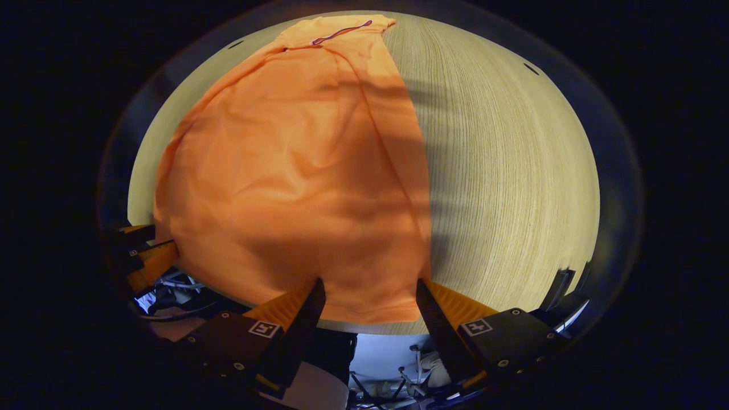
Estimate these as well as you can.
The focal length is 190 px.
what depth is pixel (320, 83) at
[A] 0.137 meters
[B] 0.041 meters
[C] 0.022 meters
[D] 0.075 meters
[A] 0.137 meters
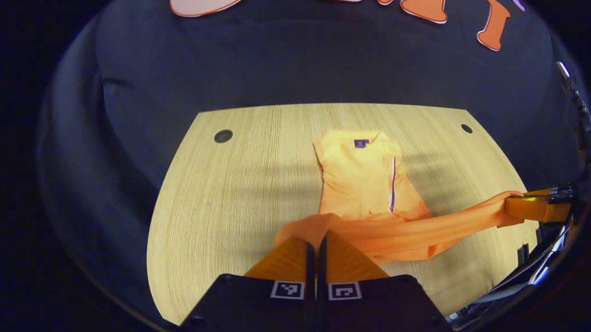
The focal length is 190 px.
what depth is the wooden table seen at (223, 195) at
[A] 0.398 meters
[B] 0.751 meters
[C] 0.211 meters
[A] 0.398 meters
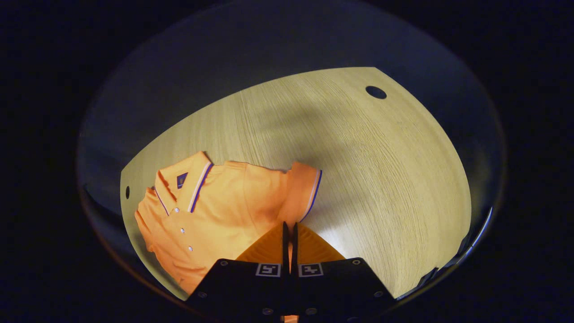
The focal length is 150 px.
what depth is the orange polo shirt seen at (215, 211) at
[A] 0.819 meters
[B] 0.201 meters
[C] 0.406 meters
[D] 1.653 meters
[B] 0.201 meters
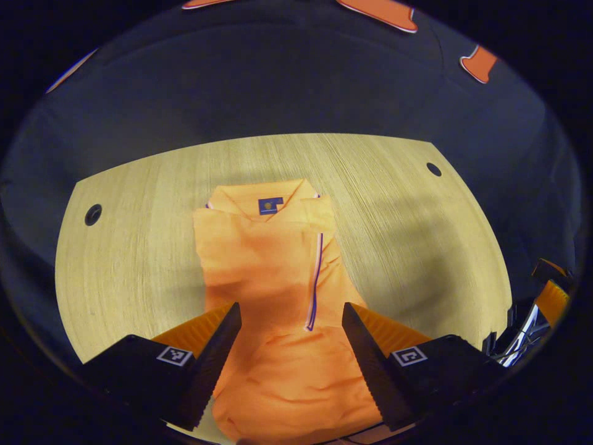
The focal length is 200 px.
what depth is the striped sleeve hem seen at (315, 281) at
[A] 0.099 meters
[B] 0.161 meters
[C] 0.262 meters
[C] 0.262 meters
